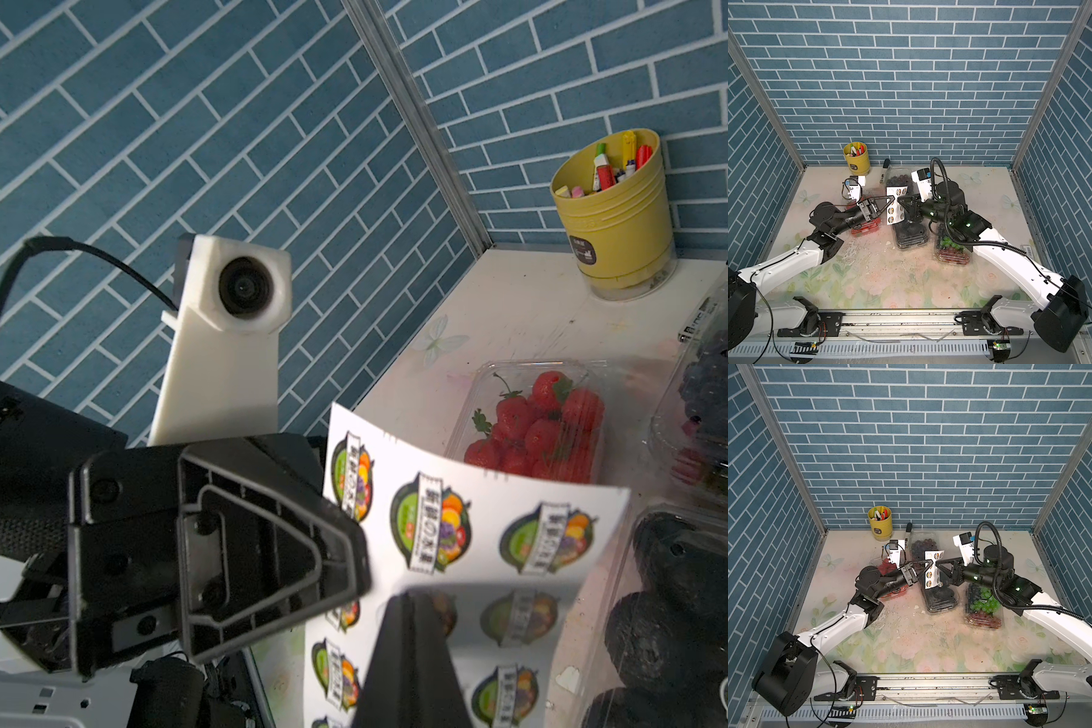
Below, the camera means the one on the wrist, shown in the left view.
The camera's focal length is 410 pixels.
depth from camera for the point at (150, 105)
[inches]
About 22.0 in.
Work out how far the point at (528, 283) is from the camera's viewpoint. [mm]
About 654 mm.
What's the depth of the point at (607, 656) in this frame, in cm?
About 25.5 cm.
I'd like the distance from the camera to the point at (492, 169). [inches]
About 26.9 in.
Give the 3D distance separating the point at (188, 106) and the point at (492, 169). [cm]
About 46.1 cm.
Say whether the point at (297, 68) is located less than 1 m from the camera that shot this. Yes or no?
Yes.
